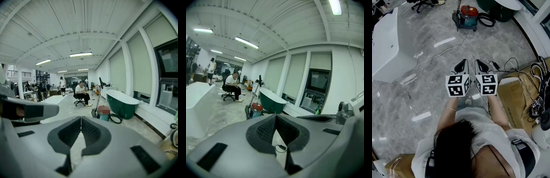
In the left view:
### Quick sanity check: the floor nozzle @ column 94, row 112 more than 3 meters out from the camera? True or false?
False.

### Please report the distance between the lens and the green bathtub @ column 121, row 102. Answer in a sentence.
The range from the camera to the green bathtub @ column 121, row 102 is 1.33 meters.

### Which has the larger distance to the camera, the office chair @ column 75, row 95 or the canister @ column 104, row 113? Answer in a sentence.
Given the office chair @ column 75, row 95 and the canister @ column 104, row 113, the farther one from the lens is the office chair.

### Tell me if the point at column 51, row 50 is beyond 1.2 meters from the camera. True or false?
True.

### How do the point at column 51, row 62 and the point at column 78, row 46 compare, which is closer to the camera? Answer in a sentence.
Looking at the point at column 51, row 62 and the point at column 78, row 46, what sits nearer the lens is the point at column 78, row 46.

